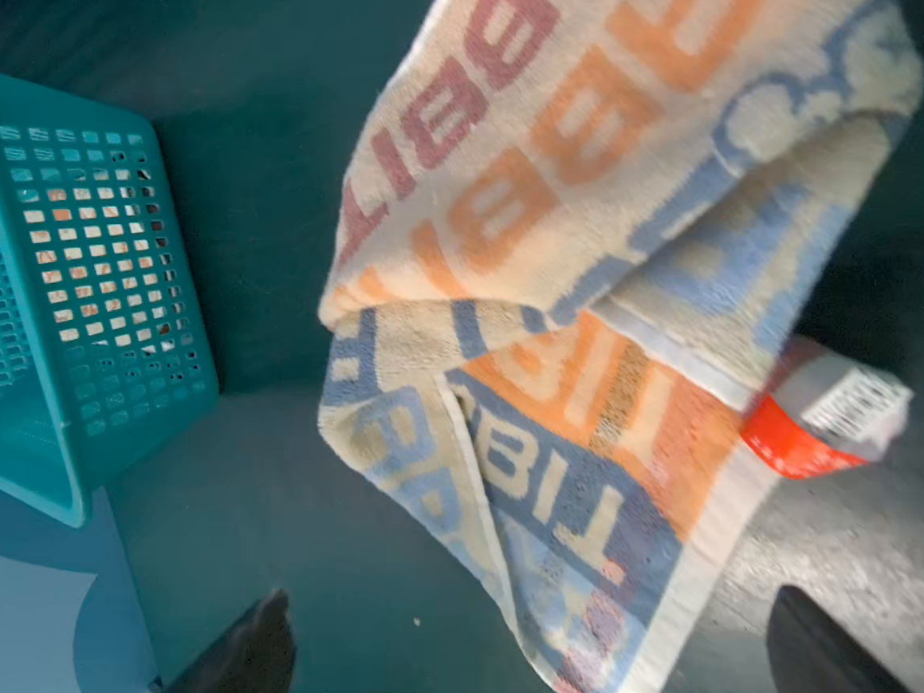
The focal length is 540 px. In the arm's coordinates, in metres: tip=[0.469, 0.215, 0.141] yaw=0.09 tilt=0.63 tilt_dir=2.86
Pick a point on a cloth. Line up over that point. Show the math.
Cloth: pixel (649, 100)
Where the gripper would land: (691, 411)
Gap right in the image ≈ -0.016 m
Gap up in the image ≈ 0.092 m
Image right, in the arm's axes = (cos(yaw), sin(yaw)) = (cos(0.09), sin(0.09)) = (0.996, 0.090)
Image up, in the arm's axes = (-sin(yaw), cos(yaw)) = (-0.090, 0.996)
Move = gap right × image right + gap up × image up = -0.016 × (0.996, 0.090) + 0.092 × (-0.090, 0.996) = (-0.024, 0.090) m
Goal = tip + move = (0.469, 0.215) + (-0.024, 0.090) = (0.445, 0.305) m
Distance to move = √((-0.024)² + 0.090²) = 0.093 m
Lined up before moving (within 0.02 m)? 0.093 ≥ 0.02, so no
